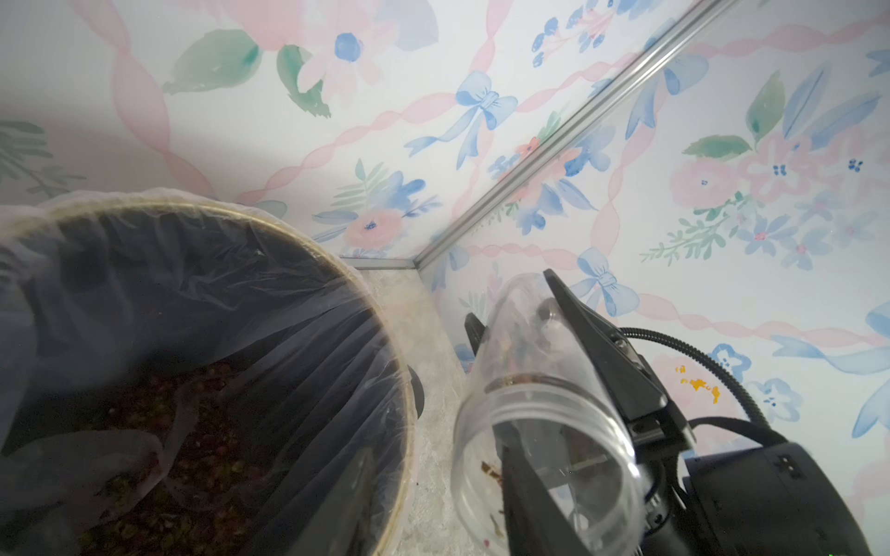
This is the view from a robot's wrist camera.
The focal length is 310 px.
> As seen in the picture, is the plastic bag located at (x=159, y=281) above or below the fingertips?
Above.
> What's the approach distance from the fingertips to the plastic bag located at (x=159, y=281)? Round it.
13 cm.
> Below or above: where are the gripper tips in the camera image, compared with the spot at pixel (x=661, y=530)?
Above.
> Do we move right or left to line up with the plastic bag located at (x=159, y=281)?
Left.
